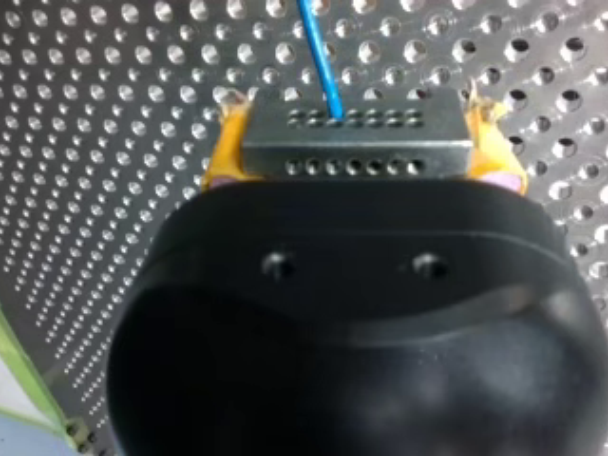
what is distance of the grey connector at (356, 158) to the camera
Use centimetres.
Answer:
11.8 centimetres or so.
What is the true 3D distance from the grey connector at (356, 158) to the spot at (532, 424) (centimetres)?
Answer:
About 6.5 centimetres apart.
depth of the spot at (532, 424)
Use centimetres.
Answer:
Roughly 6.8 centimetres from the viewpoint.
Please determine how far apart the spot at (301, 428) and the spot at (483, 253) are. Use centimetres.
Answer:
It's about 3.3 centimetres.
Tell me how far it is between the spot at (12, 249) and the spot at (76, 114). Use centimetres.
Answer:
I get 17.4 centimetres.
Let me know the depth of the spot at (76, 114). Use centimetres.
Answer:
Estimated at 33.8 centimetres.
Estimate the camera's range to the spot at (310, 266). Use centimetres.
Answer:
Around 7.5 centimetres.
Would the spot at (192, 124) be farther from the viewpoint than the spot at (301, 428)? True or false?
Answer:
True
